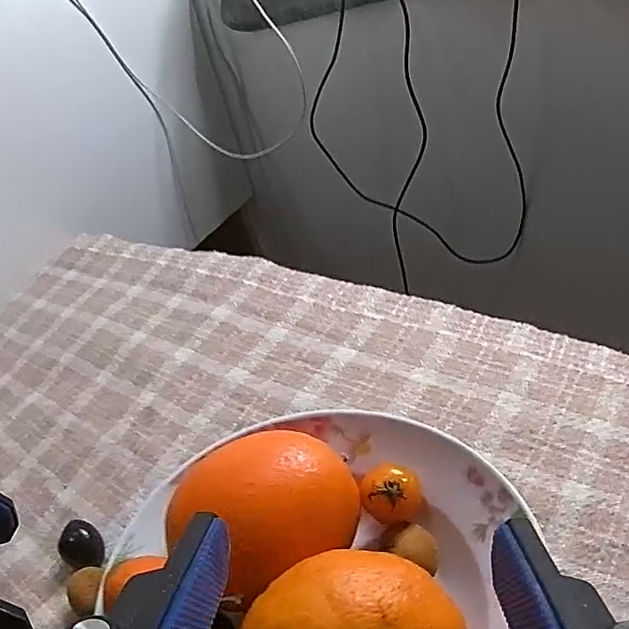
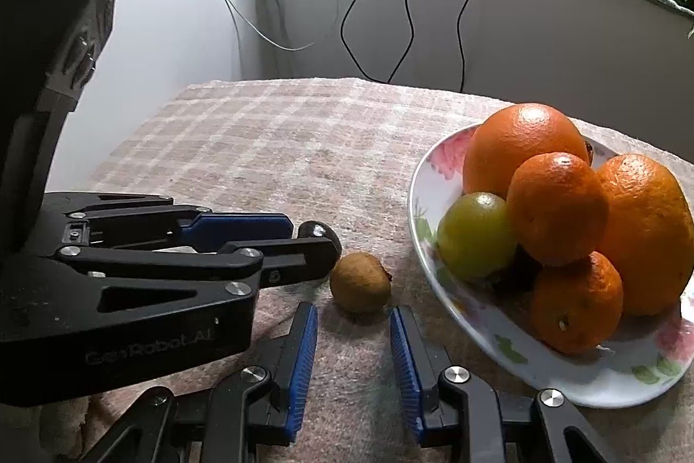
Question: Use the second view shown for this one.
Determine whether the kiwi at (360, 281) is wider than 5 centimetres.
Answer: No

